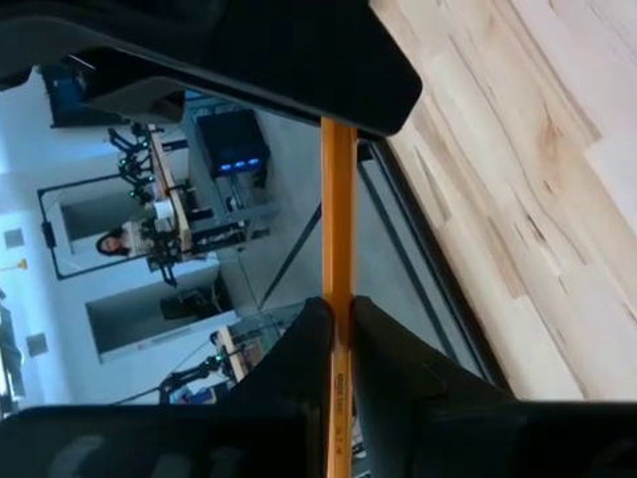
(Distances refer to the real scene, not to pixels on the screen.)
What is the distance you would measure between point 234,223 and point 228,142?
67.1 centimetres

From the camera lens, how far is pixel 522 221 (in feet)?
1.446

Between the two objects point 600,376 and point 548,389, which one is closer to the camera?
point 600,376

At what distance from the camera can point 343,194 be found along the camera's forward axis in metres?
0.095

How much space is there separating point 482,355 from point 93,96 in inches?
20.80

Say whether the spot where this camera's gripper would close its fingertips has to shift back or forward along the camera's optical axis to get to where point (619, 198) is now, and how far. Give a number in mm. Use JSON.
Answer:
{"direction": "forward", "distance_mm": 241}

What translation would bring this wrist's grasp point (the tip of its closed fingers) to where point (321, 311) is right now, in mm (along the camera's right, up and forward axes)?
(-4, 4, -13)

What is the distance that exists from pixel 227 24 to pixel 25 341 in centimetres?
471.0

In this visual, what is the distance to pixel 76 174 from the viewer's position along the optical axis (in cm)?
408.6

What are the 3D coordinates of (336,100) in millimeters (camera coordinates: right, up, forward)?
(3, 24, 75)

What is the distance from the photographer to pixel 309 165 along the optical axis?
9.550 feet

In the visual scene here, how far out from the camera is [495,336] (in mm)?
520

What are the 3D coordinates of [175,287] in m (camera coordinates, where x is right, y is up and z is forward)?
(-1.503, -0.509, 4.441)

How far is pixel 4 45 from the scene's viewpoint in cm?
6.4

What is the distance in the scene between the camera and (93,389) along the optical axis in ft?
12.741

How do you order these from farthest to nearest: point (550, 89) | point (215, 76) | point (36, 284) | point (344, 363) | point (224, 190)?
point (36, 284) → point (224, 190) → point (550, 89) → point (344, 363) → point (215, 76)

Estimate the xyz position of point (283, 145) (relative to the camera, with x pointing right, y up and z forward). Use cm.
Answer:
(-27.0, 70.4, 323.9)

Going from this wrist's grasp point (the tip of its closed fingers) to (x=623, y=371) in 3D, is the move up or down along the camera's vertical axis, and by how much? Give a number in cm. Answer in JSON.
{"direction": "down", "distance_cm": 9.6}

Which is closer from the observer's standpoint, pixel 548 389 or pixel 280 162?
pixel 548 389

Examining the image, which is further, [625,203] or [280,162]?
[280,162]

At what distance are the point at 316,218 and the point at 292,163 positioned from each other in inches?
18.34

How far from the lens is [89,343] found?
13.036 feet

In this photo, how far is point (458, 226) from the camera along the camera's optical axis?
0.526 metres

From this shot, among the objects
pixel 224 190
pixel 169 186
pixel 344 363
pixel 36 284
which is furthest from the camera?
pixel 36 284

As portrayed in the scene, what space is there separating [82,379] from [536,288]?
439.0 centimetres

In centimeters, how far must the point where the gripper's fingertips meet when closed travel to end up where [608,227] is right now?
34.8

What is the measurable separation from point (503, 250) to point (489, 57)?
0.648ft
